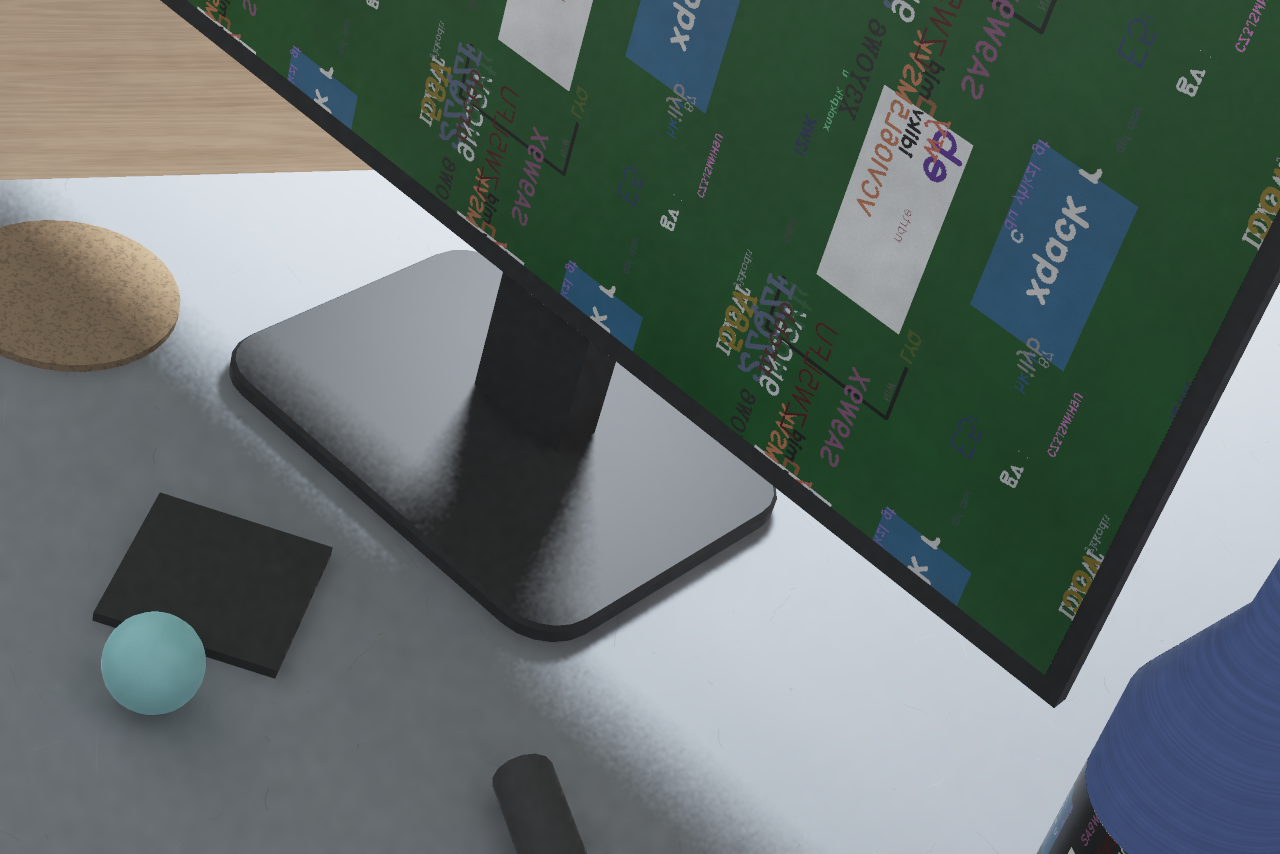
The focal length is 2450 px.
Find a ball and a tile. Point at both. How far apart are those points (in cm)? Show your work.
Ball: pixel (153, 663), depth ≈ 92.8 cm
Tile: pixel (218, 581), depth ≈ 100.9 cm
Difference in the image plane ≈ 2.8 cm
Depth difference = 100.9 - 92.8 = 8.1 cm
Total distance = sqrt(difference in the image plane^2 + depth difference^2) = sqrt(2.8^2 + 8.1^2) = 8.6 cm
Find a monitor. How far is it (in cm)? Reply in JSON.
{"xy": [788, 281], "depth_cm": 96.3}
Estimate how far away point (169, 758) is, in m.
0.94
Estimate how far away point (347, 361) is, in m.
1.12
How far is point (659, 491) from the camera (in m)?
1.11
